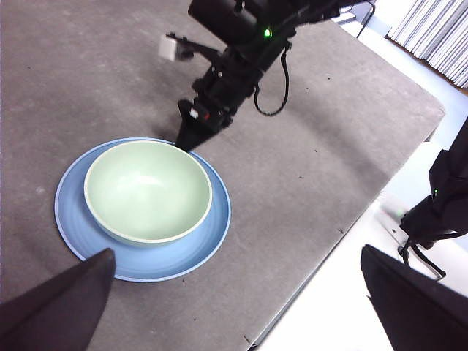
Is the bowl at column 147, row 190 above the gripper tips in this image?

yes

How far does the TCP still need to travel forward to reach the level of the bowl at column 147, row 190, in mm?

289 millimeters

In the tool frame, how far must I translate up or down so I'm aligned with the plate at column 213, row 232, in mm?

down: 140 millimeters

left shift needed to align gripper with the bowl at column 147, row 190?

yes

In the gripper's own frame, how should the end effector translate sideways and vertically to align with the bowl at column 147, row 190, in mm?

left: 120 millimeters and down: 96 millimeters

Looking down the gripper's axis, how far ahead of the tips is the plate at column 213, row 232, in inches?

10.1 inches

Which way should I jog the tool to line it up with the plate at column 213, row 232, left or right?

left

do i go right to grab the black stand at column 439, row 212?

yes

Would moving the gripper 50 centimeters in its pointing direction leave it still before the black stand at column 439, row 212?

no

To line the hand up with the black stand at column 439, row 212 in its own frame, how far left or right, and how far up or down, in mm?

right: 280 millimeters and down: 142 millimeters

